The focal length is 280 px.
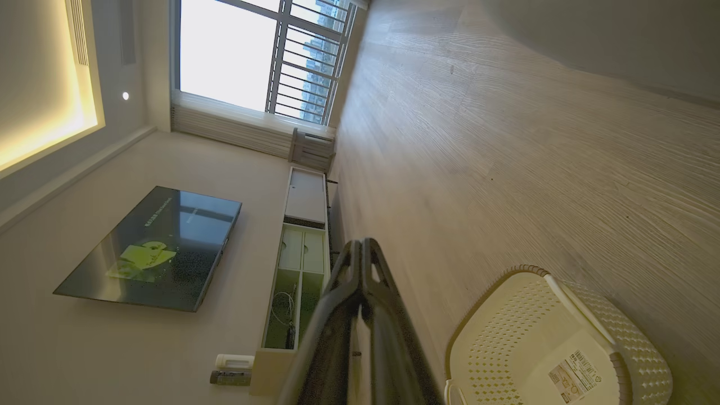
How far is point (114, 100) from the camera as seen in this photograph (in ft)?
10.481

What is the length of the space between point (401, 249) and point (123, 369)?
1.524 m

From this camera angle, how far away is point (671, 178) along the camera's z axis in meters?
0.374

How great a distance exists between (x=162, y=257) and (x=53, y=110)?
2087 millimetres

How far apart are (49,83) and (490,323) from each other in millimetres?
3900

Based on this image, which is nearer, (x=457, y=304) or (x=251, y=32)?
(x=457, y=304)

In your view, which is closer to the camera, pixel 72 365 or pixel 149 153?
pixel 72 365

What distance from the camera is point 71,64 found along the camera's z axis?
8.616ft

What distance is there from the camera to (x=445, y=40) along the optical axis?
1.149 m

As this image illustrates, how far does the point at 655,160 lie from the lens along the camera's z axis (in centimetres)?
39.6

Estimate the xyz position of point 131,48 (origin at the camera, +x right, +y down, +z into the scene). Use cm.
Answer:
(-282.0, -191.6, 333.5)

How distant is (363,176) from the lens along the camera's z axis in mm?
2056

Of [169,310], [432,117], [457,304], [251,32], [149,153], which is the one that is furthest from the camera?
[251,32]

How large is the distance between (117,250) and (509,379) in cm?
236.9

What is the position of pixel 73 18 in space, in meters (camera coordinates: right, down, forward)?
(-2.732, -1.767, 2.491)

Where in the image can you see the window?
(235, 55)

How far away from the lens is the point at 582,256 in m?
0.480

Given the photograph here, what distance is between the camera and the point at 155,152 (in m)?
3.352
